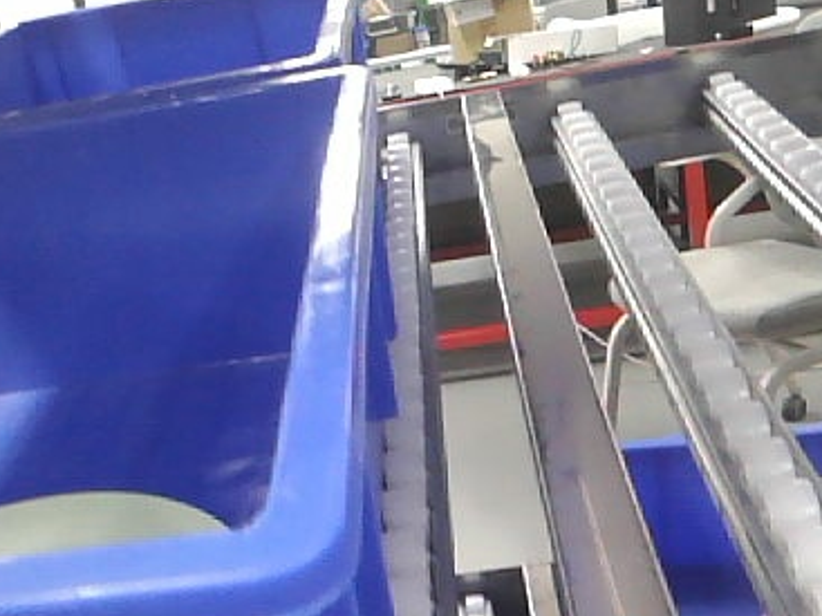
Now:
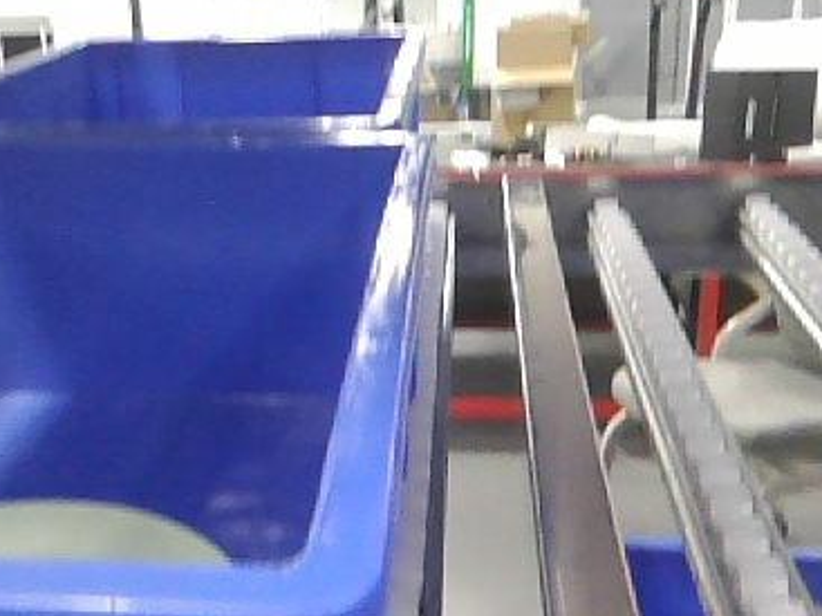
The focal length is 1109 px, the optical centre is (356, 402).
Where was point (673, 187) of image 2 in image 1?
[634, 77]
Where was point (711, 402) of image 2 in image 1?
[698, 291]
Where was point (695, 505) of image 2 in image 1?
[691, 397]
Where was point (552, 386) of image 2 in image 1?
[532, 301]
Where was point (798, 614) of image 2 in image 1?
[805, 490]
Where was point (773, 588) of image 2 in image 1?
[778, 467]
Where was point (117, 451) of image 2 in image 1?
[109, 434]
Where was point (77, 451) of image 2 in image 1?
[69, 440]
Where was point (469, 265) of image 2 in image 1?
[439, 191]
